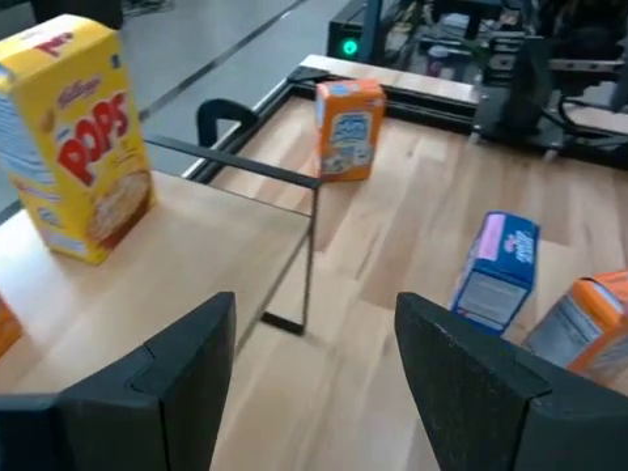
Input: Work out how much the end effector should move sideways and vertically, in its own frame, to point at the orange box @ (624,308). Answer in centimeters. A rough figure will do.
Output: 22 centimeters to the right, then 8 centimeters down.
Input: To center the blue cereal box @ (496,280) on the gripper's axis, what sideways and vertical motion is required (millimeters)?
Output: 143 millimeters to the right, then 77 millimeters down.
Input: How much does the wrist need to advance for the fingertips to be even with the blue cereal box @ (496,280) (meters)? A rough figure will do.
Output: 0.18 meters.
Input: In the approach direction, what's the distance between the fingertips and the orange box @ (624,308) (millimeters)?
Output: 150 millimeters.
